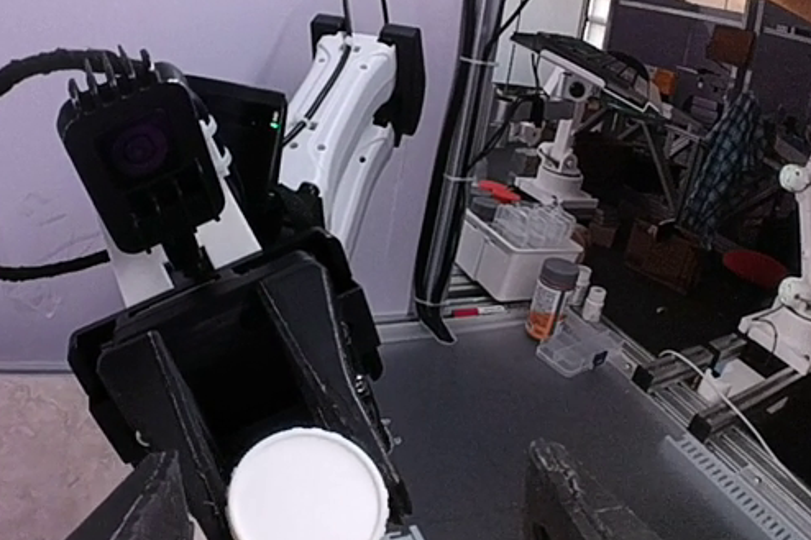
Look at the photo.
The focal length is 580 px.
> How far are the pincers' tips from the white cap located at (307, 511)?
about 0.011 m
